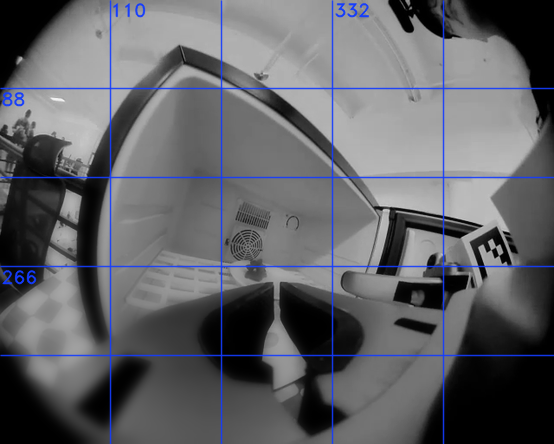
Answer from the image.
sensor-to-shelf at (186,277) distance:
16 centimeters
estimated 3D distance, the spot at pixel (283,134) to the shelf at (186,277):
22 centimeters
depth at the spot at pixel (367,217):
25 centimeters
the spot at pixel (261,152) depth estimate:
14 centimeters
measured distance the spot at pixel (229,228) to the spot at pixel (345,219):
28 centimeters
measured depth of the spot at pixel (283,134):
11 centimeters
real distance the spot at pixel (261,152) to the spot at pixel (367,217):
25 centimeters
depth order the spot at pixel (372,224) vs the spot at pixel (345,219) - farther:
The spot at pixel (345,219)
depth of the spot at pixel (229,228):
28 centimeters
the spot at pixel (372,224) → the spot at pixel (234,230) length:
30 centimeters
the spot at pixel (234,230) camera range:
29 centimeters
